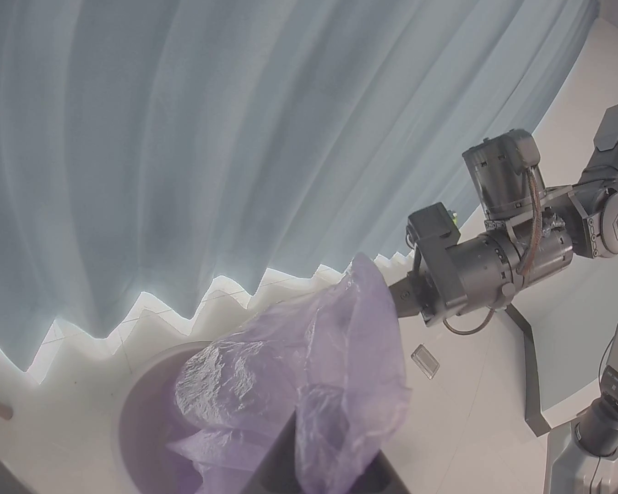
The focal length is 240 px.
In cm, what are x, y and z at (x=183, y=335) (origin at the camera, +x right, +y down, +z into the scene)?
(-29.8, 20.0, 49.6)

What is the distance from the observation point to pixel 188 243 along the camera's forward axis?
393mm

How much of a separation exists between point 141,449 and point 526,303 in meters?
2.330

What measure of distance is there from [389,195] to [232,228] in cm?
48.7

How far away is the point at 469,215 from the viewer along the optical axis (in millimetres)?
1552

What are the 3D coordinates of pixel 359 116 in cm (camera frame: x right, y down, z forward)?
(10.3, -27.8, 46.7)

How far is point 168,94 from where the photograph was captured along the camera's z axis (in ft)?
0.914

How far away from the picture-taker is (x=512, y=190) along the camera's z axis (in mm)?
154

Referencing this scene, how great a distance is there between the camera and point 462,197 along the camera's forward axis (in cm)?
110.0

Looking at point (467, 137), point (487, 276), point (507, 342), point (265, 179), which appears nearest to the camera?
point (487, 276)

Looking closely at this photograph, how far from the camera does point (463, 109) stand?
23.07 inches

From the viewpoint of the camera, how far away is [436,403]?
60.6 cm

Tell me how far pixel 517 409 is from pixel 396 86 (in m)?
1.407

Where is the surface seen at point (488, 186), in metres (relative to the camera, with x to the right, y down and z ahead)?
(0.150, -0.055, 0.168)

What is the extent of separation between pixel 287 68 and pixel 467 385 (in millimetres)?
1151

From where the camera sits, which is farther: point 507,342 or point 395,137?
point 507,342

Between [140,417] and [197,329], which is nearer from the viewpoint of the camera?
[140,417]

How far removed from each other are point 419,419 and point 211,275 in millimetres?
703

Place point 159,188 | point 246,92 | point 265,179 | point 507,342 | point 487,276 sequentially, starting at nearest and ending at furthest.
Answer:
point 487,276 → point 246,92 → point 159,188 → point 265,179 → point 507,342

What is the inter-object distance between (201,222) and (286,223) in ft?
0.689

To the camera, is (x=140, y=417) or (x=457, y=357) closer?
(x=140, y=417)

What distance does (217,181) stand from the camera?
1.059ft

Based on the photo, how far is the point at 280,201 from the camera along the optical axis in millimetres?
507
